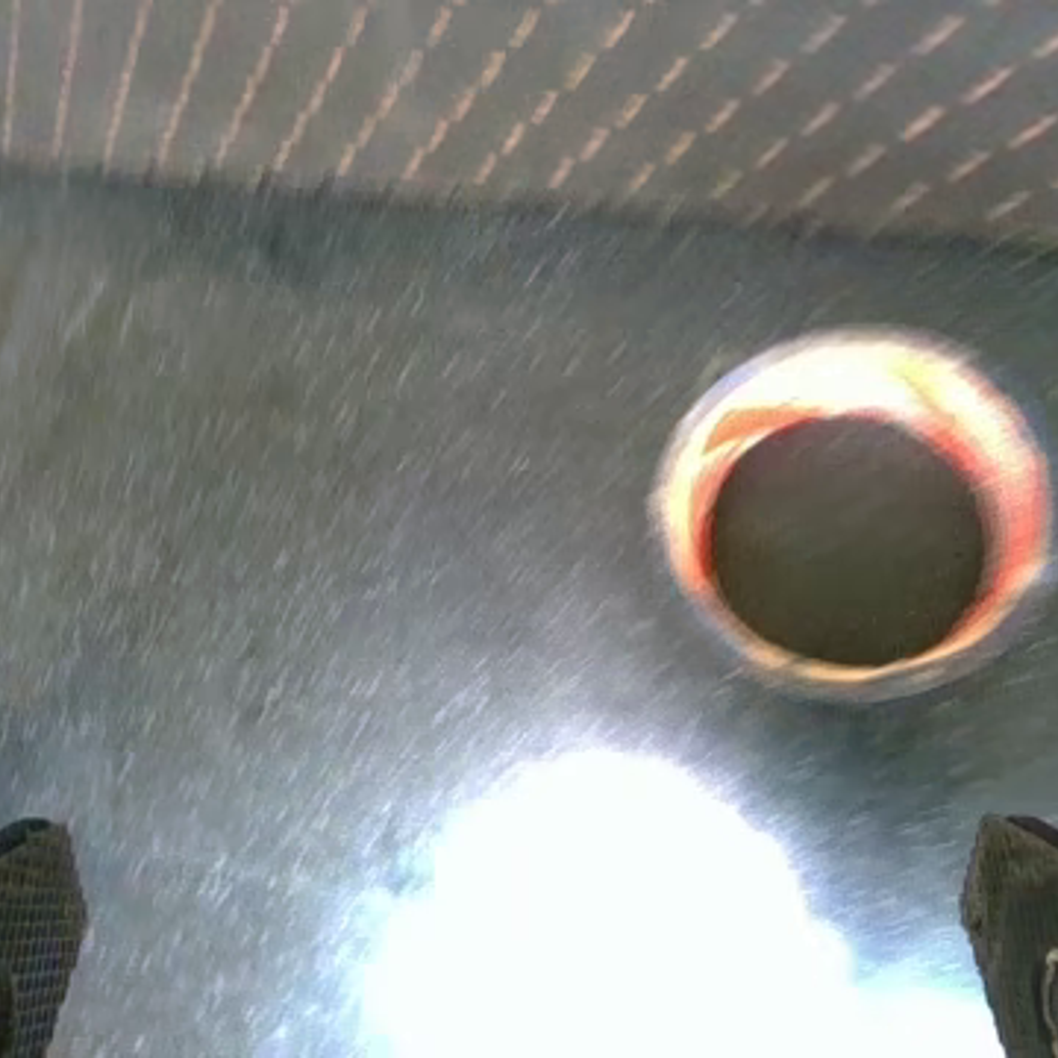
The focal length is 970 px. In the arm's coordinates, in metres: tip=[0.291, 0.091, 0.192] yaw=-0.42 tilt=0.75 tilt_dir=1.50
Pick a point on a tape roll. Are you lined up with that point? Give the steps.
Tape roll: pixel (859, 674)
Spot straight below the gripper: (725, 777)
Offset right in the picture ≈ 0.037 m
Offset up in the picture ≈ 0.028 m
Picture right, in the arm's axes = (cos(yaw), sin(yaw)) = (cos(-0.42), sin(-0.42)) = (0.913, -0.408)
Picture up, in the arm's axes = (-sin(yaw), cos(yaw)) = (0.408, 0.913)
Move = offset right × picture right + offset up × picture up = 0.037 × (0.913, -0.408) + 0.028 × (0.408, 0.913) = (0.045, 0.010) m
Target = tip + move = (0.291, 0.091) + (0.045, 0.010) = (0.336, 0.101) m
Distance to move = √(0.045² + 0.010²) = 0.046 m
Lined up (within 0.02 m)? 0.046 ≥ 0.02, so no
